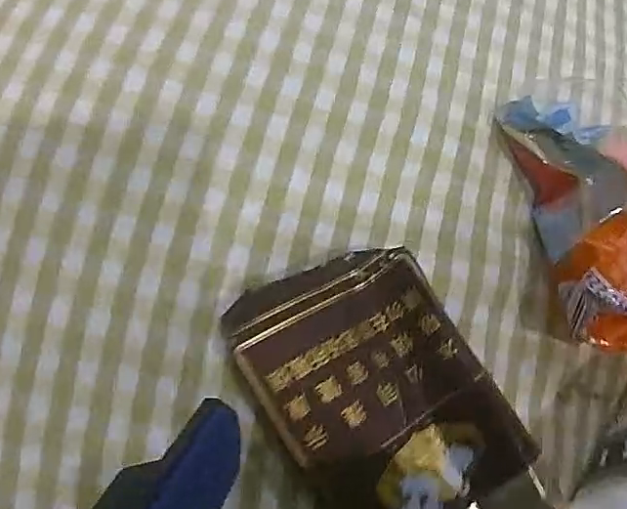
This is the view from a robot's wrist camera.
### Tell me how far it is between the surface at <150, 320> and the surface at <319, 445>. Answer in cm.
4.9 centimeters

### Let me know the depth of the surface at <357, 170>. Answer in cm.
16.2 centimeters

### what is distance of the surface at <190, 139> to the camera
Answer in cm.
15.0 centimeters

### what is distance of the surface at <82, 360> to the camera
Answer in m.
0.134 meters

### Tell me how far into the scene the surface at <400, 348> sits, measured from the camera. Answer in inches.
5.4 inches

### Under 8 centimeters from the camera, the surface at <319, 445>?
nope

